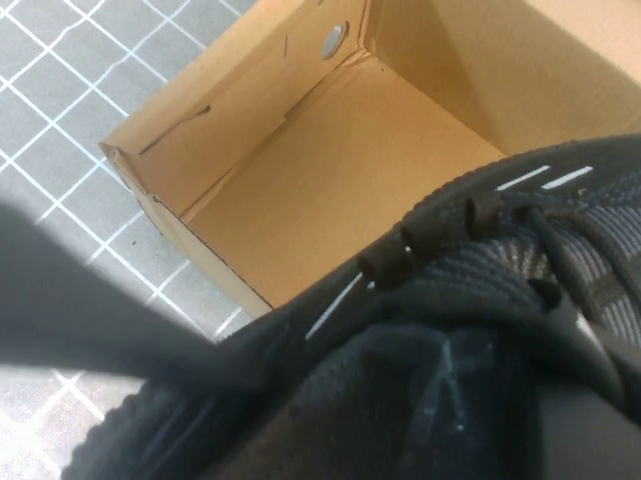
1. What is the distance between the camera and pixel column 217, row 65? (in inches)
About 12.5 in from the camera.
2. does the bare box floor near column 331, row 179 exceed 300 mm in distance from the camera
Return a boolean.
True
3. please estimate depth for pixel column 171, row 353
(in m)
Depth: 0.119 m.
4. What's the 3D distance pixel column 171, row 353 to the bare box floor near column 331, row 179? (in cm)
Roughly 31.6 cm in a straight line.
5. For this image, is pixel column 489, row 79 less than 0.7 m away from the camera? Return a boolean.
True
